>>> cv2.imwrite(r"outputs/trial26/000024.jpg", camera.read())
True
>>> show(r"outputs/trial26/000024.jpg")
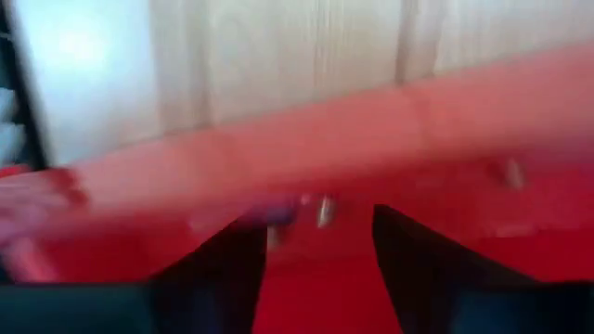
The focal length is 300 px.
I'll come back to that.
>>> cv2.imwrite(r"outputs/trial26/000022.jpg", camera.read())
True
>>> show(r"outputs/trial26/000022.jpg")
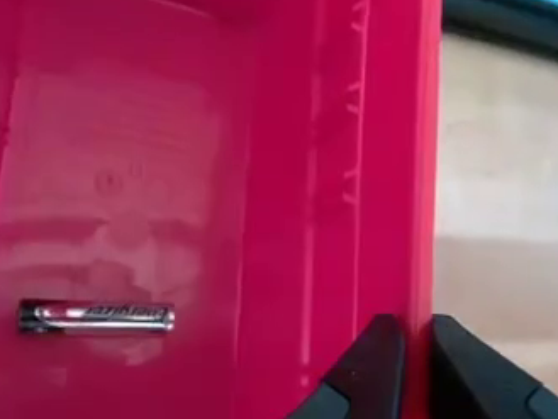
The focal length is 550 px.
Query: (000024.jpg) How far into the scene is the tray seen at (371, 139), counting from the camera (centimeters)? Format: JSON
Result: {"result_cm": 13.3}
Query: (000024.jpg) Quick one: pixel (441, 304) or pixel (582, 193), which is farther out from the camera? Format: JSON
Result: {"result": "pixel (582, 193)"}
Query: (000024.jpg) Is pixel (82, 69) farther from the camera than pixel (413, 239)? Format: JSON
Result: {"result": true}
